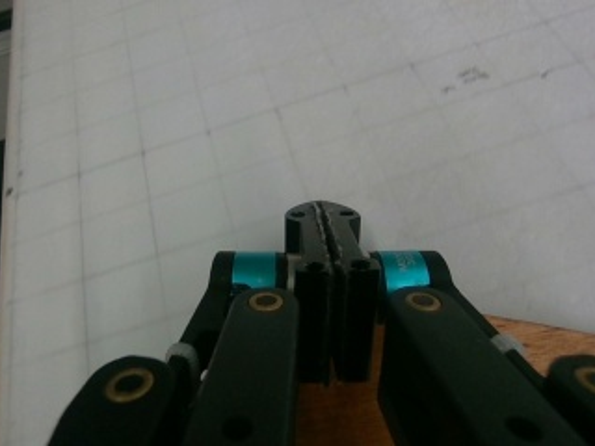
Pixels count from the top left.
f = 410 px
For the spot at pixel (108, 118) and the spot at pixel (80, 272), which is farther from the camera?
spot at pixel (108, 118)
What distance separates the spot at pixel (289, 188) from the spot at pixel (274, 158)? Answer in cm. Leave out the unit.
1.2
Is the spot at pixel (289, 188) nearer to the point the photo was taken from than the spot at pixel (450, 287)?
nope
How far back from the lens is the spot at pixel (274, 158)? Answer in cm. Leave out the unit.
12.8
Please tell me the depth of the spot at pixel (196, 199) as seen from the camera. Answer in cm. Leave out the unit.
12.5
